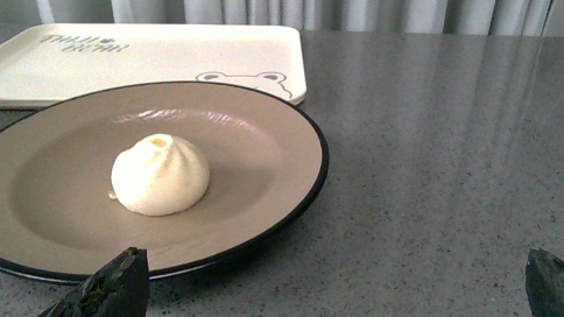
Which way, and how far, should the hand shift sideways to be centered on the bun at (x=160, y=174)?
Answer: 8.3 cm left.
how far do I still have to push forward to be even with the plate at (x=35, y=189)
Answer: 16.3 cm.
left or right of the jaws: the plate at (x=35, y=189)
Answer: Left.
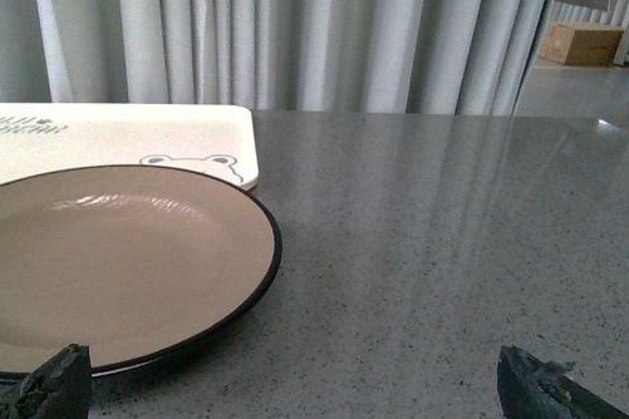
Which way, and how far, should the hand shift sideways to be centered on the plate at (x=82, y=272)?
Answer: 11.3 cm left.
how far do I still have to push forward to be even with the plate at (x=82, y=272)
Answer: 19.5 cm.
